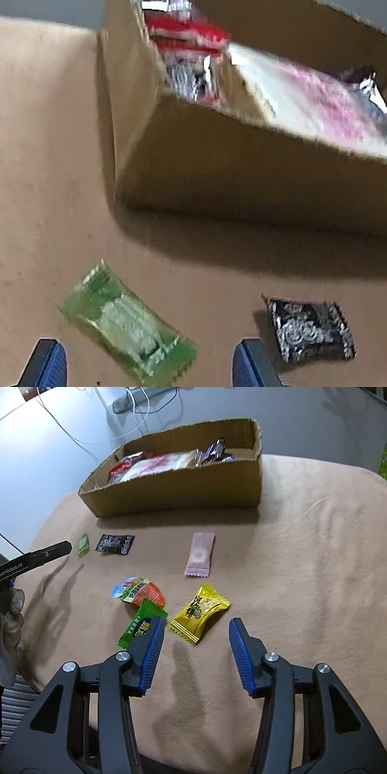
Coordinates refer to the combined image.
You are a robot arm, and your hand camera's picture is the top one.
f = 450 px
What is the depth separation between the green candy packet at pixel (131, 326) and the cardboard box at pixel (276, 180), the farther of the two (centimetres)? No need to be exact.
3

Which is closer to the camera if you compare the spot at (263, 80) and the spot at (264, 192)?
spot at (264, 192)

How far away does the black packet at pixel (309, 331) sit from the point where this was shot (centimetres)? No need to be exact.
17

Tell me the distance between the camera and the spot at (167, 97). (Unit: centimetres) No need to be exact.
14

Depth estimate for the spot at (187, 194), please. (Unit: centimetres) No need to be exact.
18

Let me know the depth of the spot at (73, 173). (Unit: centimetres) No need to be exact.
19

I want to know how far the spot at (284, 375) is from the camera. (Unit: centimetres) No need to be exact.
16

